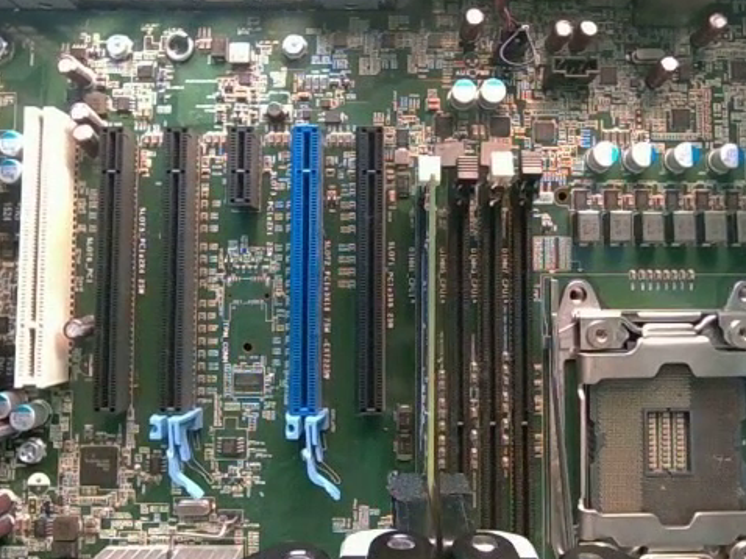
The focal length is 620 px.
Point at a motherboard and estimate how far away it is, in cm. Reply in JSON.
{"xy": [306, 275], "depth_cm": 19.2}
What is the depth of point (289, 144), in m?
0.203
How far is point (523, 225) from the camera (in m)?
0.199
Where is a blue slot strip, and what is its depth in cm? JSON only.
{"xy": [306, 419], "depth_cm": 18.6}
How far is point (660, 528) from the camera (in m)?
0.192
